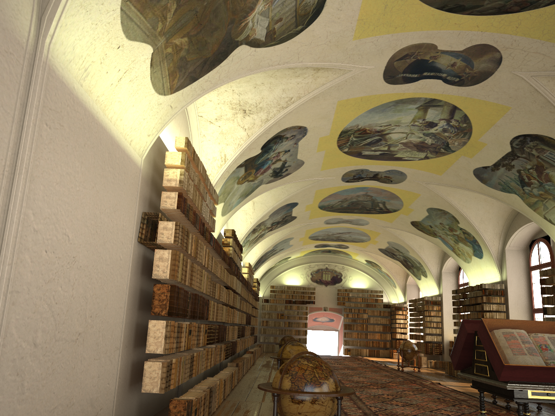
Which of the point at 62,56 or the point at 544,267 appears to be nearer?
the point at 62,56

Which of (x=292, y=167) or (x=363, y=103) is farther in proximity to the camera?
(x=292, y=167)

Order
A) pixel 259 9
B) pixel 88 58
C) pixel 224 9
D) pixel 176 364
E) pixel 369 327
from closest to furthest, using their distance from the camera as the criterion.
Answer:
1. pixel 88 58
2. pixel 224 9
3. pixel 259 9
4. pixel 176 364
5. pixel 369 327

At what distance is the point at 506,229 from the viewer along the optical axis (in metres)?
19.2

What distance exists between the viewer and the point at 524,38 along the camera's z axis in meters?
9.30

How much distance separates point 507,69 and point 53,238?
969 centimetres

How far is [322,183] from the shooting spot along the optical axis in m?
18.6

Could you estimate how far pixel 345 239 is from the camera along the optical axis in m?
30.9

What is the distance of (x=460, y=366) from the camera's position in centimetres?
719

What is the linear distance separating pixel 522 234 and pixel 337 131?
9.82 m

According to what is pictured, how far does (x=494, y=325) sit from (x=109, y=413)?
5.23m

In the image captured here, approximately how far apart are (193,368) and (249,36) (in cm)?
635

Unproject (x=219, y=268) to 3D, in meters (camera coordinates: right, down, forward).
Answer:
(-1.53, 1.35, 12.76)

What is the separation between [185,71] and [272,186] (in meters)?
9.27

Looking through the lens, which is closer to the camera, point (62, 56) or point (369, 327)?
point (62, 56)

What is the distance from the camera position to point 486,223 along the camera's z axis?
62.8 ft

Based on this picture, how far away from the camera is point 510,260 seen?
63.2 feet

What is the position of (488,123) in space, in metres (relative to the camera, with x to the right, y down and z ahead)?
(5.56, -2.48, 12.69)

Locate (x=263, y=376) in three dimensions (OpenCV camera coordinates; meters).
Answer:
(-0.50, 5.73, 17.29)

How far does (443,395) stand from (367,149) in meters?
7.78

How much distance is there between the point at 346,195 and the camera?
68.5ft

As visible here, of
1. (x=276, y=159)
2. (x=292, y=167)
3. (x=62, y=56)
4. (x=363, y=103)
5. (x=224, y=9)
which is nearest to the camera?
(x=62, y=56)

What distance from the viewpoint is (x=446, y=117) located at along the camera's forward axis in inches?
507
